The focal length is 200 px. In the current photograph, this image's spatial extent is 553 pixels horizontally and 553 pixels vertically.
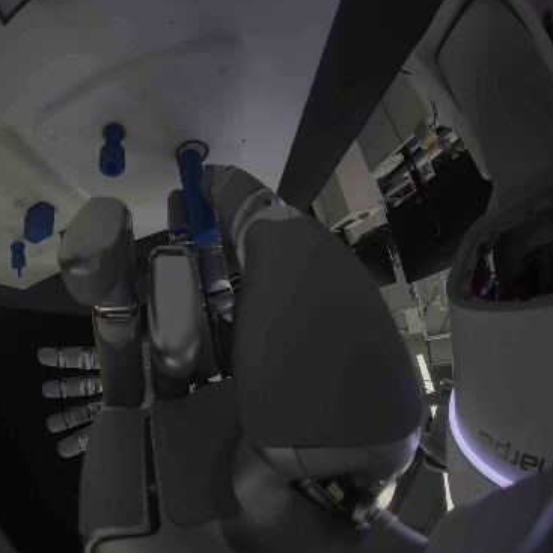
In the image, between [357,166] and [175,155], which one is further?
[357,166]

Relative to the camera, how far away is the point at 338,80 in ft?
0.364

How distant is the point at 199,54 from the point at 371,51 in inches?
4.39

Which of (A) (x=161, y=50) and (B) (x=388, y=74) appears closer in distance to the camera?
(A) (x=161, y=50)

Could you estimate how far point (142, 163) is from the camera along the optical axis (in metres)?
0.101

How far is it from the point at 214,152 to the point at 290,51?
73 mm

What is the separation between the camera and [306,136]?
15.7 centimetres

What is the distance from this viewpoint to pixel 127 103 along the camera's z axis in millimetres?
63

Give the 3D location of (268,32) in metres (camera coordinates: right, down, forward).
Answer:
(-0.001, -0.093, 0.069)

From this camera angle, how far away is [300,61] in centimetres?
8.9

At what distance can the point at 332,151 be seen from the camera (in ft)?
0.642

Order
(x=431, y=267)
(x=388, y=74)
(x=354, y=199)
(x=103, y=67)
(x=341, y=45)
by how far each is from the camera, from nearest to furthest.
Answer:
(x=103, y=67)
(x=341, y=45)
(x=388, y=74)
(x=431, y=267)
(x=354, y=199)

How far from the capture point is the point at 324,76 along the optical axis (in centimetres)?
10.5

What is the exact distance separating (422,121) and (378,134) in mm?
238

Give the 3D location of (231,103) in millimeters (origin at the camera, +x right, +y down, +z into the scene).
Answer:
(-24, -78, 94)

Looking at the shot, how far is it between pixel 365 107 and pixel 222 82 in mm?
132

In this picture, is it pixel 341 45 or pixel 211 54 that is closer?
pixel 211 54

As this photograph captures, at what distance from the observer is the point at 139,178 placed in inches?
4.41

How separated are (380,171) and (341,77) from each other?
1.010 m

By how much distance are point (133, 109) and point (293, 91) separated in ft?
0.314

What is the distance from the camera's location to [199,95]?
0.265 ft

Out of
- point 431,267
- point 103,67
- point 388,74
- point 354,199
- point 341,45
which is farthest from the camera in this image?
point 354,199

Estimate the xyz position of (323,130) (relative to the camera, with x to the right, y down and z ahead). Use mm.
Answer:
(43, -102, 157)
